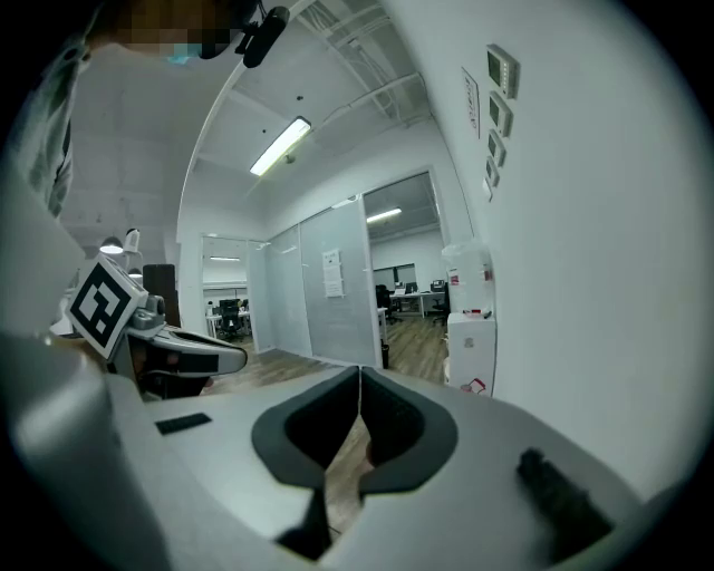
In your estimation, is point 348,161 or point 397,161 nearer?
point 397,161

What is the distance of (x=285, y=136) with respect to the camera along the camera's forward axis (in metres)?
1.507

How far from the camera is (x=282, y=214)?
3.067m

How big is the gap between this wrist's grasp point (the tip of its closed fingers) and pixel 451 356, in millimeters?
1065

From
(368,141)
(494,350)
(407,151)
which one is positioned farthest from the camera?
(368,141)

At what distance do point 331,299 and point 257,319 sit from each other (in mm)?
1971

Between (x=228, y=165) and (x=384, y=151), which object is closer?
(x=384, y=151)

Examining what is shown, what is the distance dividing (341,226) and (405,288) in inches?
136.25

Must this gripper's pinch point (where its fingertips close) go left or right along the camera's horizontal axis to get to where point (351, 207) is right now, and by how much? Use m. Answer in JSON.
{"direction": "left", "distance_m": 0.131}

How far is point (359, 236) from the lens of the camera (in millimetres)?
2154

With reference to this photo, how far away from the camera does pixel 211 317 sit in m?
3.764

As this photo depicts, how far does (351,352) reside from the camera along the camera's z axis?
7.522 feet

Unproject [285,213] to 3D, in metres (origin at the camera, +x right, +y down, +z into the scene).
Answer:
(-1.525, -1.424, 3.030)

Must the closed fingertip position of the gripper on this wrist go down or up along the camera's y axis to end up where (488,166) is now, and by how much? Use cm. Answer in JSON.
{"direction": "up", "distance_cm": 49.0}

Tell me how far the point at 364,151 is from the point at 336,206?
0.928m

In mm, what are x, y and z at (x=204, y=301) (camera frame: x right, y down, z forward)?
(-5767, 604, 4854)

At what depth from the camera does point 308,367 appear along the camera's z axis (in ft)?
7.737

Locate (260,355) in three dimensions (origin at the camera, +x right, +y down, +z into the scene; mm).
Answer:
(-2030, 1402, 2939)

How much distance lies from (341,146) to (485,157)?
2.481 m

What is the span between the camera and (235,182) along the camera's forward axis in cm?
286.2

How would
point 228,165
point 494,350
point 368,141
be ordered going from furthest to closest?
point 228,165
point 368,141
point 494,350

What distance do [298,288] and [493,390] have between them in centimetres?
287.1

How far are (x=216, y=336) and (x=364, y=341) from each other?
4.619m

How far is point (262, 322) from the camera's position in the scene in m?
3.264

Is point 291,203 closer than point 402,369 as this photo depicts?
No

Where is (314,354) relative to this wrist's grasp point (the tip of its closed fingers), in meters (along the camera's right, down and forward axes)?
(-0.815, 1.131, 2.611)

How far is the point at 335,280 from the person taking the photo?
238.7 centimetres
